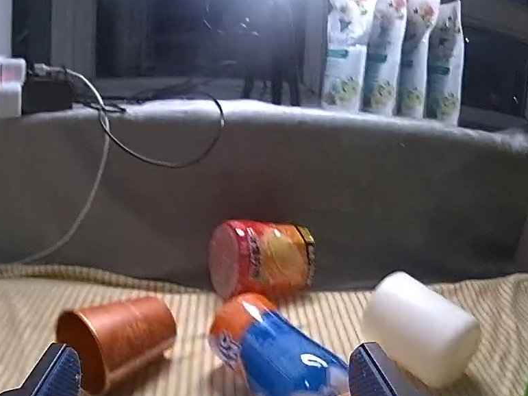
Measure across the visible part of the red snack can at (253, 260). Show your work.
True size: about 11.5 cm
Edge pixels: (208, 258), (312, 264)
Size in pixels = sqrt((312 - 208)^2 + (264 - 258)^2) = 104 px
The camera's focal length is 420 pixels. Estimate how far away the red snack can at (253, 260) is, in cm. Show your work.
Distance = focal length * true size / size in pixels = 420 * 11.5 / 104 = 46.4 cm
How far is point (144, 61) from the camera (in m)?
1.195
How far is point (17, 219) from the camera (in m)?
0.499
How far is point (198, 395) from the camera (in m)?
0.322
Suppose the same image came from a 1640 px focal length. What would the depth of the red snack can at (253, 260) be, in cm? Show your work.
Distance = focal length * true size / size in pixels = 1640 * 11.5 / 104 = 181.3 cm
